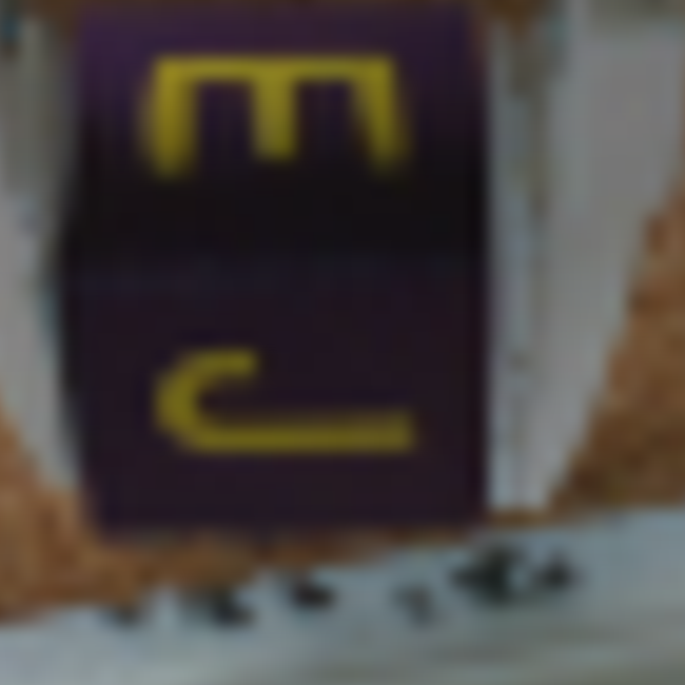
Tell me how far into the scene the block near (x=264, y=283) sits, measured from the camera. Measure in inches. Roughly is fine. The z-distance from the camera to the block near (x=264, y=283) is 7 in.
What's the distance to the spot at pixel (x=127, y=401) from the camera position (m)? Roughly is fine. In this image, the depth of the spot at pixel (x=127, y=401) is roughly 0.18 m.
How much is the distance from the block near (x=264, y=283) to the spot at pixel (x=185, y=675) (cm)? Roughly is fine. The distance of the block near (x=264, y=283) from the spot at pixel (x=185, y=675) is about 8 cm.
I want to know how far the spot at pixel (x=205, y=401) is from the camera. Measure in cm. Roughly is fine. The distance from the camera to the spot at pixel (x=205, y=401) is 18 cm.
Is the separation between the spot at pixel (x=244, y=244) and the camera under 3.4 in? no
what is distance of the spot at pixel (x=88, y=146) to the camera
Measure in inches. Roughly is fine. The z-distance from the camera to the spot at pixel (x=88, y=146) is 7 in.
